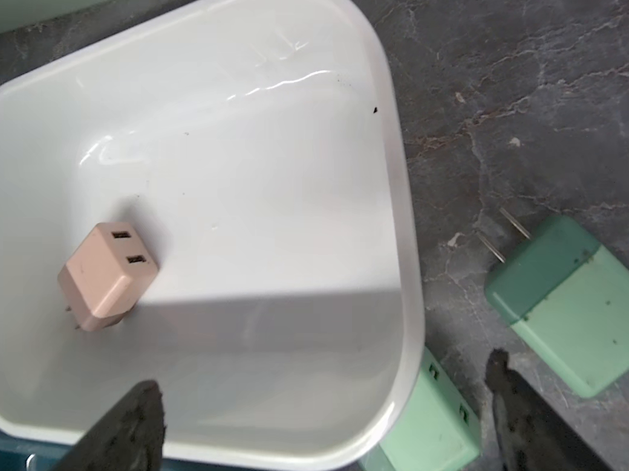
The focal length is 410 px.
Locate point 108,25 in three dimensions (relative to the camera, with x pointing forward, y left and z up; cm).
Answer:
(26.6, 14.0, 13.5)

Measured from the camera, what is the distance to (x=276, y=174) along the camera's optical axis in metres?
0.217

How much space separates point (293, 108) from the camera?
0.690 ft

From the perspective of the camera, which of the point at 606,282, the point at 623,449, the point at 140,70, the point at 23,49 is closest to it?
the point at 606,282

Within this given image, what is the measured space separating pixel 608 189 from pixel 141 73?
0.722 feet

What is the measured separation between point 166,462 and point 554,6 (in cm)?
23.6

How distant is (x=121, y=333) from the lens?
26.3 centimetres

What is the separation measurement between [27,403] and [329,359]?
0.524ft

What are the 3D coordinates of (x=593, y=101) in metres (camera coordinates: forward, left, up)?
(0.156, -0.113, 0.051)

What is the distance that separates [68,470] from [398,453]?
132 mm

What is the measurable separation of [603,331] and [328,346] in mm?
116

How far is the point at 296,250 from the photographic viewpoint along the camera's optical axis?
21.4cm

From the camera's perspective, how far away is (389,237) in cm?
19.4

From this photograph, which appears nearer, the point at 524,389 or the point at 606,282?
the point at 524,389

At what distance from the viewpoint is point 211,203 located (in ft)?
0.772

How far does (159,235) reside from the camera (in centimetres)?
25.3

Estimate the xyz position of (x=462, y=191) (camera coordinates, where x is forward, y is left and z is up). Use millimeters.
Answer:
(180, -66, 19)

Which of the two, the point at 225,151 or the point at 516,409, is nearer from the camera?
the point at 516,409

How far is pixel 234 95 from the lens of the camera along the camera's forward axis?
22.5 centimetres

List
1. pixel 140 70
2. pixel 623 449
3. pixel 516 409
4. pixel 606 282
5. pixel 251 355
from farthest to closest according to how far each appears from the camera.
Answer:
pixel 251 355 → pixel 140 70 → pixel 623 449 → pixel 606 282 → pixel 516 409

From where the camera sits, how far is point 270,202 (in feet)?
0.718

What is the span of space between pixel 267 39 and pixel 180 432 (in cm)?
16.2

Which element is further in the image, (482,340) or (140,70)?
(140,70)
